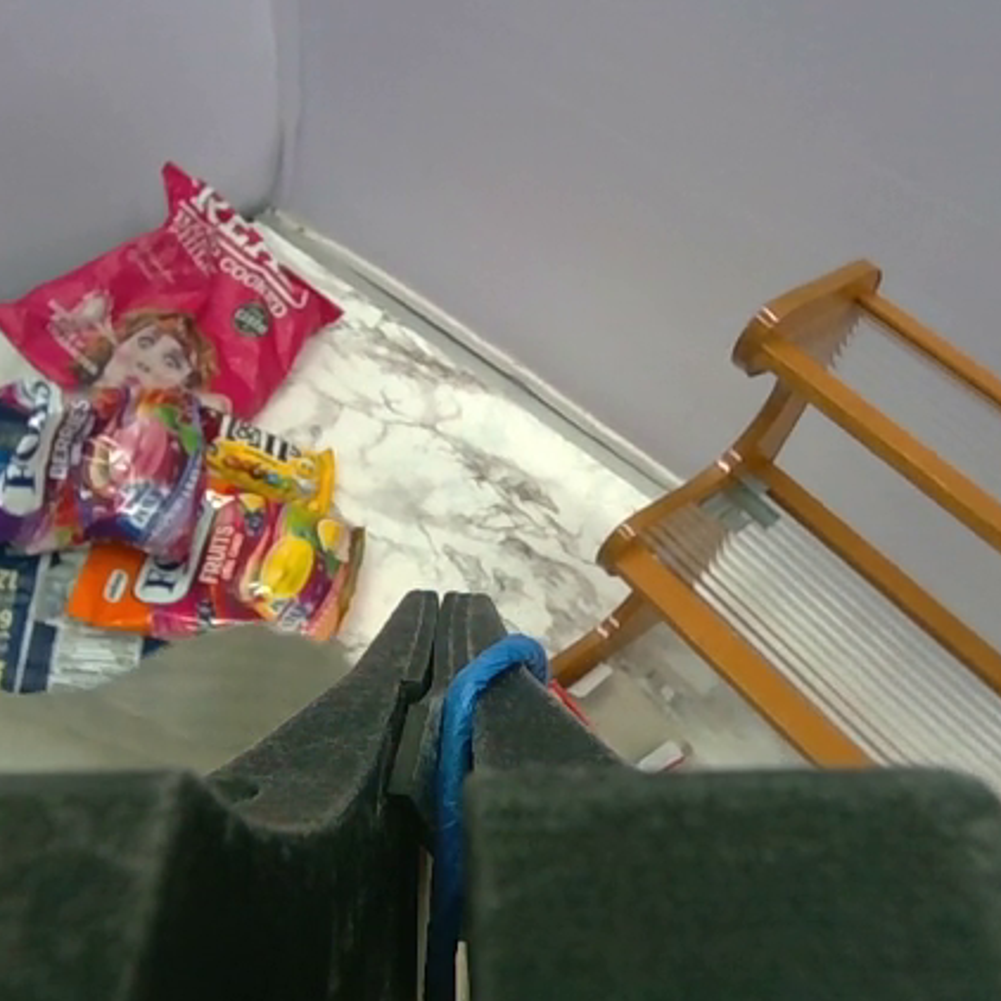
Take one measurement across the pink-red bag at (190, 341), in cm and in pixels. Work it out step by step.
True size ≈ 16.0 cm
Edges: (102, 256), (260, 409)
Apparent size = √((260 − 102)² + (409 − 256)²) = 220 px
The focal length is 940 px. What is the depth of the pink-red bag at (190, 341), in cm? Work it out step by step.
Depth = focal length × true size / apparent size = 940 × 16.0 / 220 = 68.4 cm
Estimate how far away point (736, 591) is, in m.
0.519
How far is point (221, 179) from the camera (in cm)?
88.6
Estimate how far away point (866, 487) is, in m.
0.668
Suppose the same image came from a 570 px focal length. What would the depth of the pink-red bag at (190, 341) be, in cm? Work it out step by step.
Depth = focal length × true size / apparent size = 570 × 16.0 / 220 = 41.5 cm
